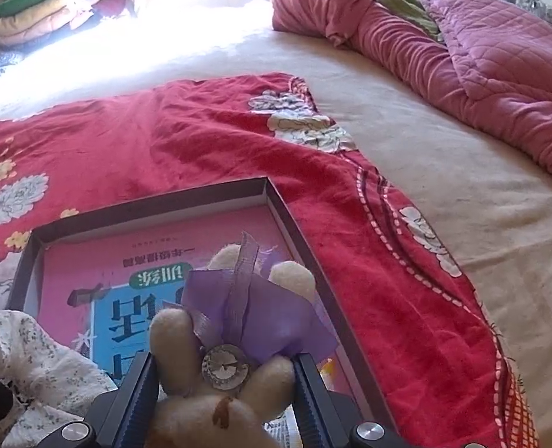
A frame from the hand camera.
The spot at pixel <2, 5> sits 122.7 centimeters from the camera.
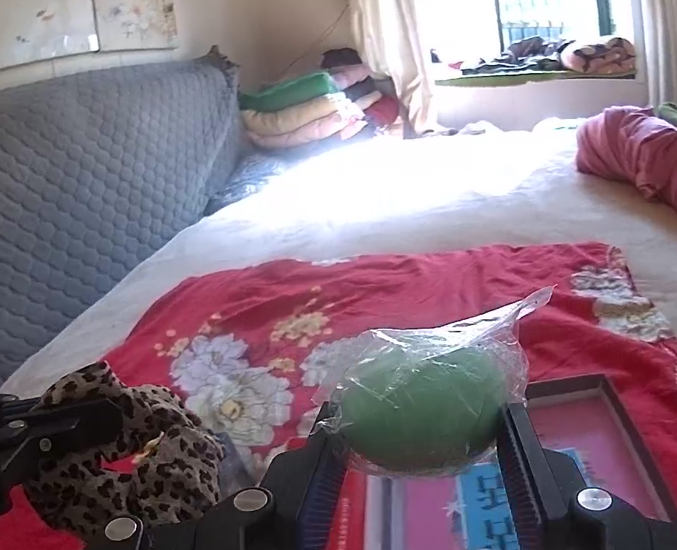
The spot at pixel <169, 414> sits 18.5 centimeters from the camera.
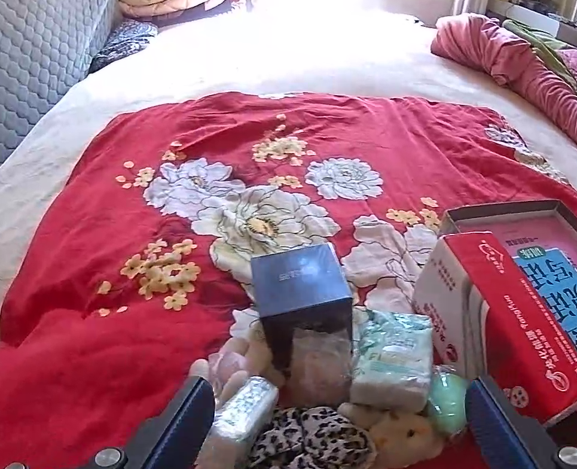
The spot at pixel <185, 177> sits 52.6 centimeters from the camera.
